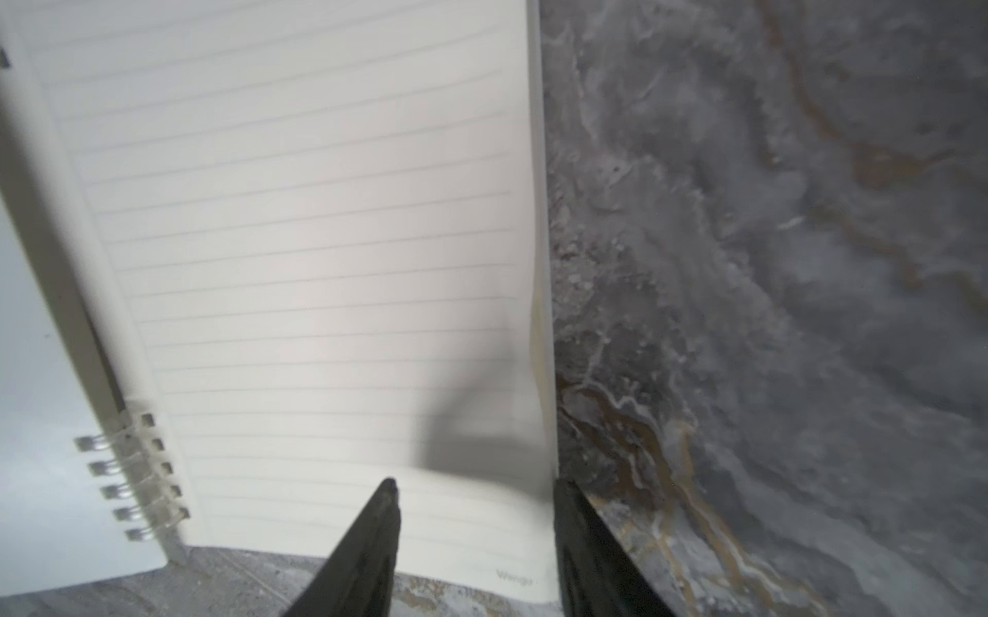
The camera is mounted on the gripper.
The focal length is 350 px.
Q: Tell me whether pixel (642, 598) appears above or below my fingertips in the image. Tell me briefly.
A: Pixel (642, 598) appears below the fingertips in the image.
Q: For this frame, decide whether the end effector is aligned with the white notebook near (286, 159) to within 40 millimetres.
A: No
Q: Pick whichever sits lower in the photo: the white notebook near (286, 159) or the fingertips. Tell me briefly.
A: The fingertips are lower in the photo.
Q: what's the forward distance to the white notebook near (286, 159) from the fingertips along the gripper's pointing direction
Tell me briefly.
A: That'd be 33 millimetres.
